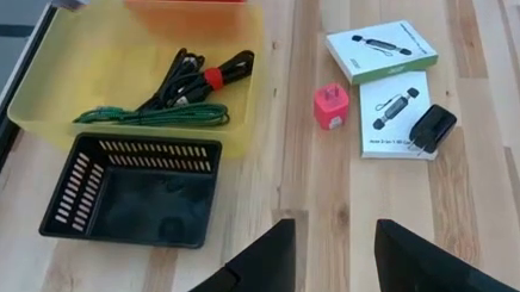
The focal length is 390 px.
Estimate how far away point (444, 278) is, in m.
0.07
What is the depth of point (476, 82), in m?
0.49
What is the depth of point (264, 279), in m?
0.07
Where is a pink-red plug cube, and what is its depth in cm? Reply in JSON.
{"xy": [330, 97], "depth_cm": 43.4}
